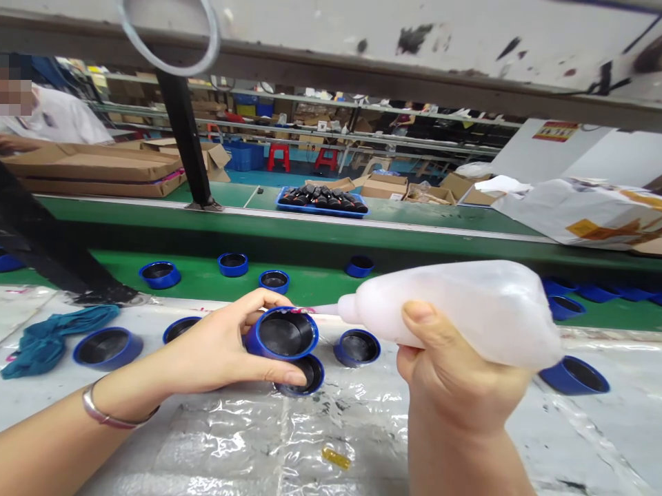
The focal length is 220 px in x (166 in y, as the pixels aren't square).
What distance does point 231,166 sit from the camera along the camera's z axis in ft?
10.26

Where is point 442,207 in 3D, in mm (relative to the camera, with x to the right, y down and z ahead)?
(485, -236, 1049)

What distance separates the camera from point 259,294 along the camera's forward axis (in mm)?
198

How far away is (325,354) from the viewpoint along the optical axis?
12.82 inches

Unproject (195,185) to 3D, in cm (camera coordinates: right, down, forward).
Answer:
(-37.2, -23.0, 55.4)

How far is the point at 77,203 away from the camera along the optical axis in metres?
0.56

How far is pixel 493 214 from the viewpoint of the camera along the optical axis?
1.08 meters

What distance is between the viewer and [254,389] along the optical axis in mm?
263

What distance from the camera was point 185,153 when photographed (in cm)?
49.8

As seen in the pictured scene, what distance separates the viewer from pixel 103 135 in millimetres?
884

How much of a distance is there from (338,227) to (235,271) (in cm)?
35.8

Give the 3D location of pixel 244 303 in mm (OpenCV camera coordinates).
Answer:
(-80, 67, 189)

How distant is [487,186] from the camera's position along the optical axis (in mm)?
1156
